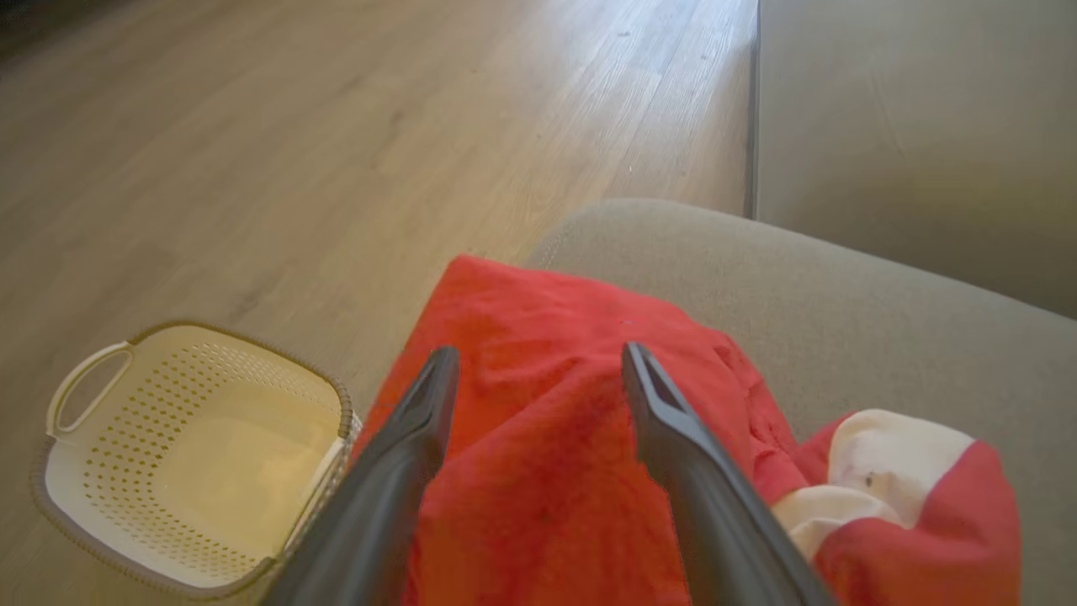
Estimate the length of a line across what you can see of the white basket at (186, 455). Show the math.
Physical size ≈ 24.7 cm
Edge pixels: (128, 570), (245, 340)
Apparent size = sqrt((245 - 128)^2 + (570 - 340)^2) = 258 px
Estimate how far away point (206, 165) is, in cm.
88.6
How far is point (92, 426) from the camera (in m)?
0.418
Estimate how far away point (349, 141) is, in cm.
93.8
